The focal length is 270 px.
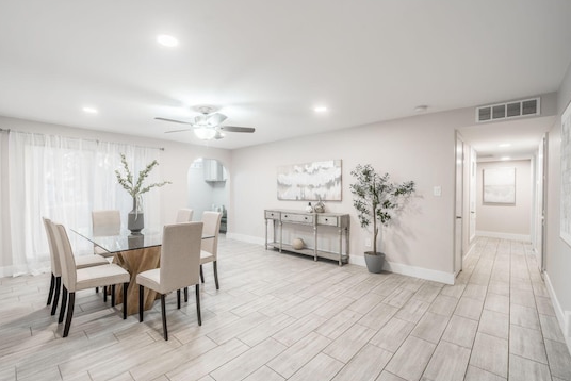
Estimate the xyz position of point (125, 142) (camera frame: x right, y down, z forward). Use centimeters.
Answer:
(-311, -94, 504)

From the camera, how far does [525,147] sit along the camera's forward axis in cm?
566

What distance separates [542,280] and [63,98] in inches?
269

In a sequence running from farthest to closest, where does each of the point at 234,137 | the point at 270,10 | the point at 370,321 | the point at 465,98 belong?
the point at 234,137, the point at 465,98, the point at 370,321, the point at 270,10

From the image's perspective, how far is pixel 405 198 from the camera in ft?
14.1

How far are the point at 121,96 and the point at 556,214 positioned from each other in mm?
4873

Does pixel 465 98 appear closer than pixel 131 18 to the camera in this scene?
No

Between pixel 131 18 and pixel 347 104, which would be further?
pixel 347 104

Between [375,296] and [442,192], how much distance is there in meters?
1.79

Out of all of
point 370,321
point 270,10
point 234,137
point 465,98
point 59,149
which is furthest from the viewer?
point 234,137

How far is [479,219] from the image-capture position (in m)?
7.91

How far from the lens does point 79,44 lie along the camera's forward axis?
6.46 ft

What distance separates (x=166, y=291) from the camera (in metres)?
2.37

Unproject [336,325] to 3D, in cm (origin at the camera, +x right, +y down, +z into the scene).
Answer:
(47, 129, 264)

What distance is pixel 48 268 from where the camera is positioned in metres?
4.10

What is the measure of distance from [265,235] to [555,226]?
14.7ft

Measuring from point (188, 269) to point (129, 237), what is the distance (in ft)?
3.78

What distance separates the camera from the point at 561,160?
8.51 ft

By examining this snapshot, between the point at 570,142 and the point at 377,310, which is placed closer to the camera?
the point at 570,142

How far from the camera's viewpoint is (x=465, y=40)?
6.89 feet

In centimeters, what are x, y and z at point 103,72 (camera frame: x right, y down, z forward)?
(-173, -112, 245)

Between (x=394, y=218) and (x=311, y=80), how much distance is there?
266cm

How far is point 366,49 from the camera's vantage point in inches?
86.5
